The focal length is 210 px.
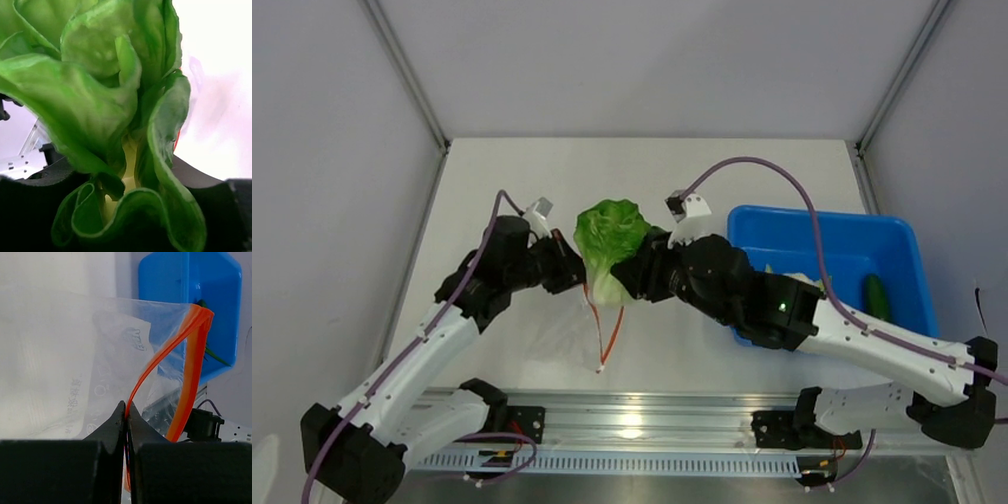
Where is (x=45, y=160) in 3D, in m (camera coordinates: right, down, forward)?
(-0.174, 0.073, 0.432)

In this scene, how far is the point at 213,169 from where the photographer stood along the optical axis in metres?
0.407

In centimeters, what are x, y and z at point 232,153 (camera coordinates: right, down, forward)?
(20.9, 5.1, 39.6)

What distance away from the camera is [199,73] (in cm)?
47.0

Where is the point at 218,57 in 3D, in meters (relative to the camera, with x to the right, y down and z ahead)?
(0.208, -0.155, 0.453)

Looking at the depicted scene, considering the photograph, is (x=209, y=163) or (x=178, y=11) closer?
(x=209, y=163)

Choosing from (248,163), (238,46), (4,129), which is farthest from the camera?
(4,129)

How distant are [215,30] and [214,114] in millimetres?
203

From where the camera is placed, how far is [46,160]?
435 mm

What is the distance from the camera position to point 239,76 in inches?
16.60

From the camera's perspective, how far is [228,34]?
0.450 meters

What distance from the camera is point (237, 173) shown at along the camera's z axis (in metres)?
0.384

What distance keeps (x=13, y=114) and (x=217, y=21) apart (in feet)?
2.095

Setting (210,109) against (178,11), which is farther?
(178,11)

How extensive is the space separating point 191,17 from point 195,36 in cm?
5.8

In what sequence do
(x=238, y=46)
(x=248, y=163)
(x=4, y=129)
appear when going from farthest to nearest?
(x=4, y=129), (x=238, y=46), (x=248, y=163)

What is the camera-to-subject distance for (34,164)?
0.421 meters

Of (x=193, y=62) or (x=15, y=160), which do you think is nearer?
(x=15, y=160)

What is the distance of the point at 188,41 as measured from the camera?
499mm

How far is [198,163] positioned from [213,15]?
1.152ft

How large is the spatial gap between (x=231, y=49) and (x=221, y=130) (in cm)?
18.4

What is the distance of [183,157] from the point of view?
1.461 feet

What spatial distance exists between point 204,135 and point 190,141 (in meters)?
0.033
